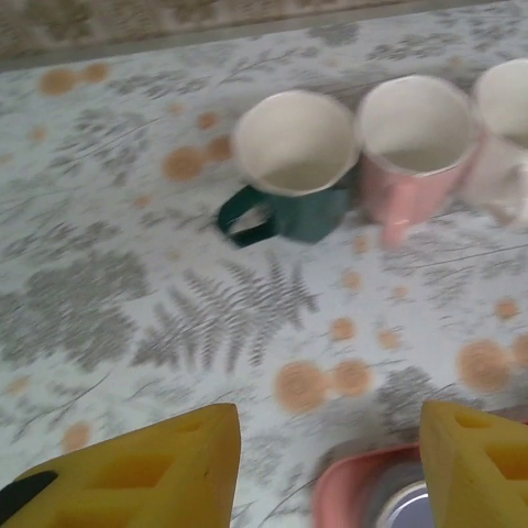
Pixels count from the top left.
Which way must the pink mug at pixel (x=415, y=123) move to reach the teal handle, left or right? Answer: left
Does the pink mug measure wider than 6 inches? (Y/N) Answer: N
